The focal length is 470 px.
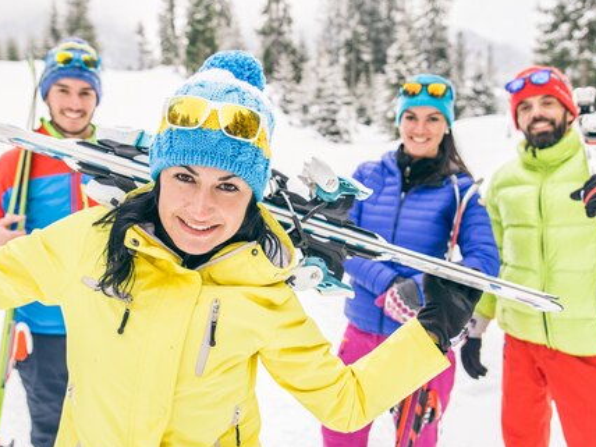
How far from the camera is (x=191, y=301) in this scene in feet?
5.35

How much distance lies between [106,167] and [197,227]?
0.70 meters

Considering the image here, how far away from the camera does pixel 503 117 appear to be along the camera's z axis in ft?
79.2

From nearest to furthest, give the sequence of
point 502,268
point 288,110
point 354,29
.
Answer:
point 502,268 → point 288,110 → point 354,29

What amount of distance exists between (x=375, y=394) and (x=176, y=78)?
32173mm

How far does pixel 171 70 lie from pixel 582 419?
129 feet

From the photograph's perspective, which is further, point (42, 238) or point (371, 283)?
point (371, 283)

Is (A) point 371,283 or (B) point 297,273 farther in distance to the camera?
(A) point 371,283

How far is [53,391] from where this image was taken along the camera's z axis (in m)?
2.84

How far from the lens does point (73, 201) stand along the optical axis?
2.87 metres

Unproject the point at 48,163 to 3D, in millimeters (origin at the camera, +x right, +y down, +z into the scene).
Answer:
(-1639, -392, 2920)

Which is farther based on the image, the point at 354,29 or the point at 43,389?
the point at 354,29

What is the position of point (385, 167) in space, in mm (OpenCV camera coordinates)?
(596, -392, 3342)

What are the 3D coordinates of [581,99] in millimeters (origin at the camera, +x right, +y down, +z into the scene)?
(1824, -812, 3230)

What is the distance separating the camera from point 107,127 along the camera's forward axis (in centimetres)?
211

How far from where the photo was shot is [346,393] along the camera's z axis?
1816mm

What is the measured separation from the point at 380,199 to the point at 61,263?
6.96ft

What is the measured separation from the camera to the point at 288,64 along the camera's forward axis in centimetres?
3437

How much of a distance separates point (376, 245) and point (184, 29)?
4021 cm

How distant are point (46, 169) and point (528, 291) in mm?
2816

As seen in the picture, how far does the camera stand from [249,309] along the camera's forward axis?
1.70 metres

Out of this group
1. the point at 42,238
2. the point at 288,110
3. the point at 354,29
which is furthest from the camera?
the point at 354,29

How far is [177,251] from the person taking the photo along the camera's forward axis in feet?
5.82
